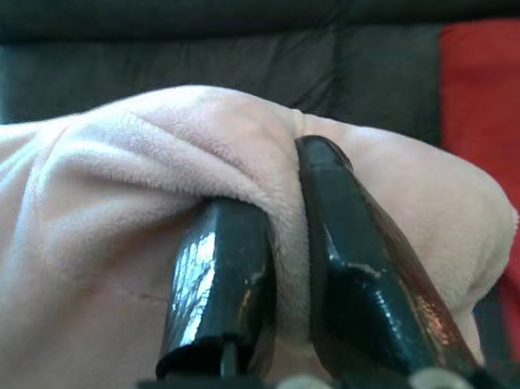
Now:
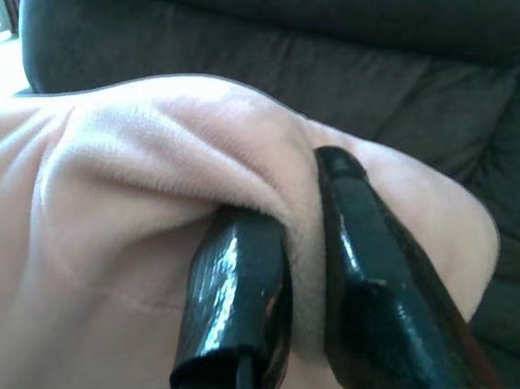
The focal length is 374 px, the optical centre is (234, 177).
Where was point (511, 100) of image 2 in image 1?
[336, 45]
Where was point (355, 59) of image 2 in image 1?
[231, 46]
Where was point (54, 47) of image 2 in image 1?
[20, 94]
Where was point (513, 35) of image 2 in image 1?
[318, 5]
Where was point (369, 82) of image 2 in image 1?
[245, 58]
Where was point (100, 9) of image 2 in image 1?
[49, 59]
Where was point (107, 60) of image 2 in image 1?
[62, 92]
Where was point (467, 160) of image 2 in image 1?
[324, 91]
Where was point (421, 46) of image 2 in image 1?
[269, 26]
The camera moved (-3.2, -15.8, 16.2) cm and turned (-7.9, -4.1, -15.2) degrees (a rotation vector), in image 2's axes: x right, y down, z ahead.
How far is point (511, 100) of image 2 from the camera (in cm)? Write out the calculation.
Match in image 1: (336, 45)
Lens distortion: small
With the camera's turn undone = (336, 45) rotated by (7.9, 4.1, 15.2) degrees = (413, 18)
Shift in x = 413 - 511 = -98 px
Pixels from centre = 413 - 234 = 179 px
Depth = (focal length * move right - pixels from centre * move ahead) / shift = (374 * (-3.2) - 179 * 16.2) / (-98) = (-1196.8 - 2899.8) / (-98) = -4096.6 / (-98) = 41.8 cm
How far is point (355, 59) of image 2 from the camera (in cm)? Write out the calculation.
Match in image 1: (231, 46)
Lens distortion: small
With the camera's turn undone = (231, 46) rotated by (7.9, 4.1, 15.2) degrees = (302, -8)
Shift in y = -8 - 59 = -67 px
Pixels from centre = -8 - 177 = -185 px
Depth = (focal length * move down - pixels from centre * move ahead) / shift = (374 * (-15.8) - (-185) * 16.2) / (-67) = (-5909.2 - (-2997)) / (-67) = -2912.2 / (-67) = 43.5 cm
